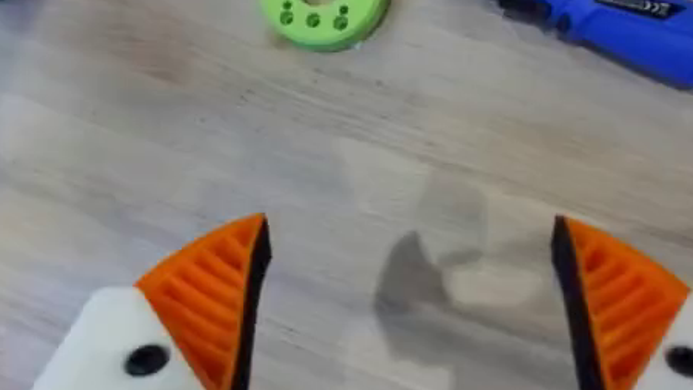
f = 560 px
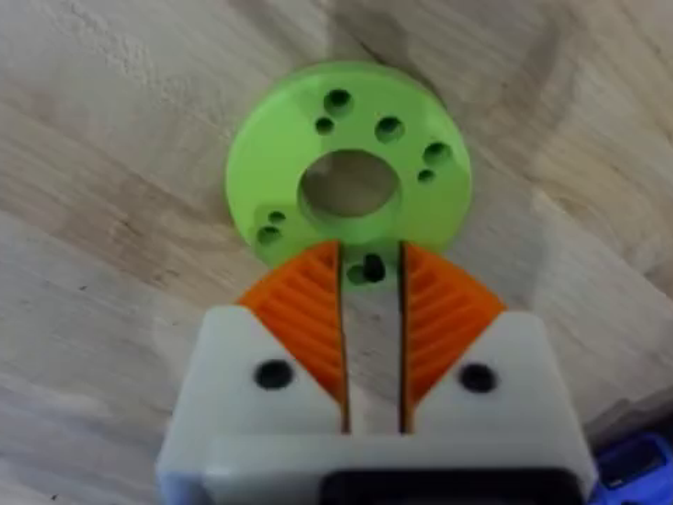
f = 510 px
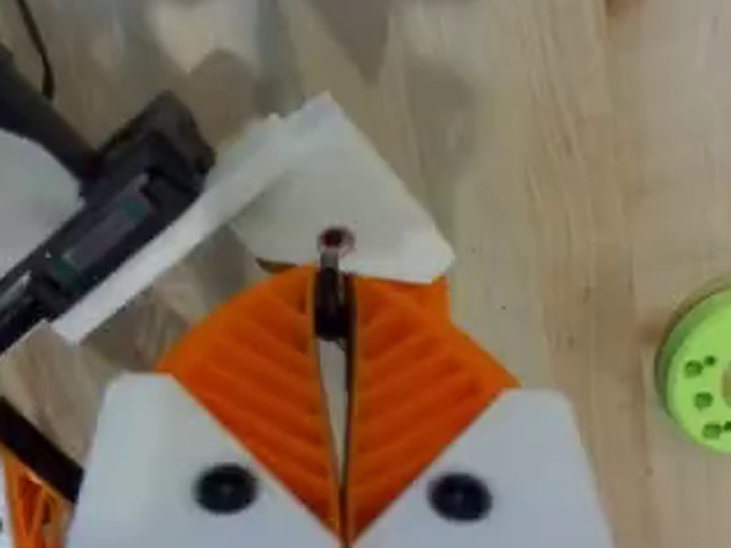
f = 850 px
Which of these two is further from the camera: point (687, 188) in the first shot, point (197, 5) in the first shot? point (197, 5) in the first shot
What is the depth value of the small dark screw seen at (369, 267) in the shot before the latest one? ~0.199 meters
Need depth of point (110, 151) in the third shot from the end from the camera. ~0.440 meters
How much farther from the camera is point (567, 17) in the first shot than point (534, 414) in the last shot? 0.171 meters
